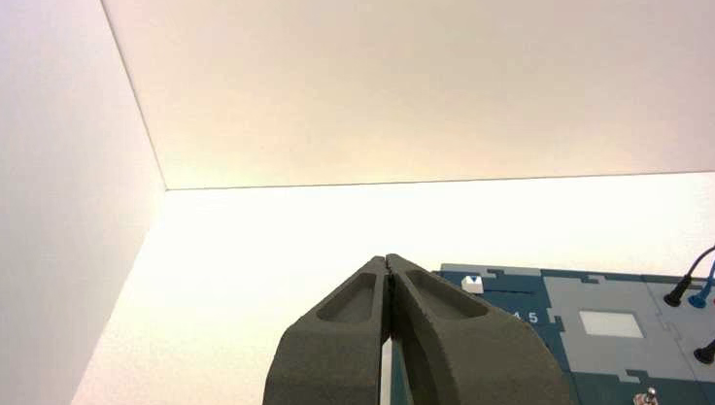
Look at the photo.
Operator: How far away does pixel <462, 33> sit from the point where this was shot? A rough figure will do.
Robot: It's roughly 0.52 m from the lens.
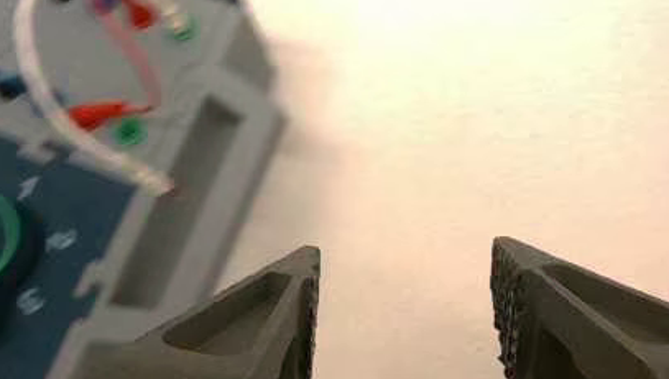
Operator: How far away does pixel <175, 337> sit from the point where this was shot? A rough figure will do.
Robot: It's roughly 0.09 m from the lens.
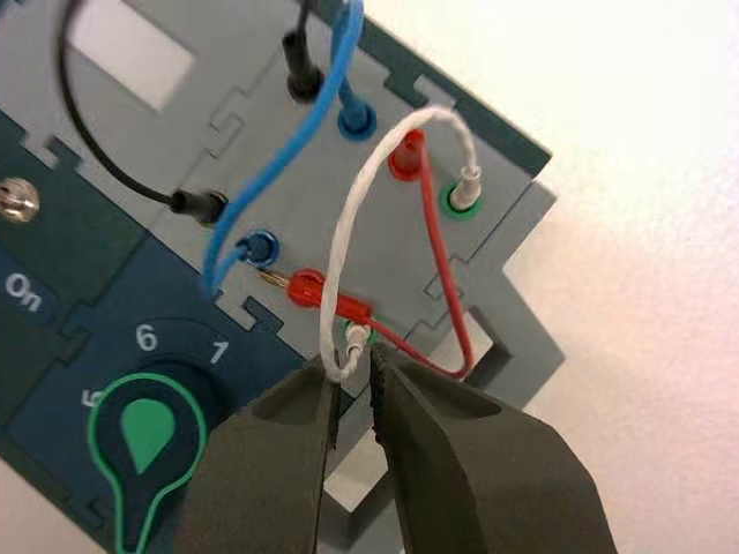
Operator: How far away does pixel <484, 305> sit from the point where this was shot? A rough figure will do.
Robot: It's roughly 0.17 m from the lens.
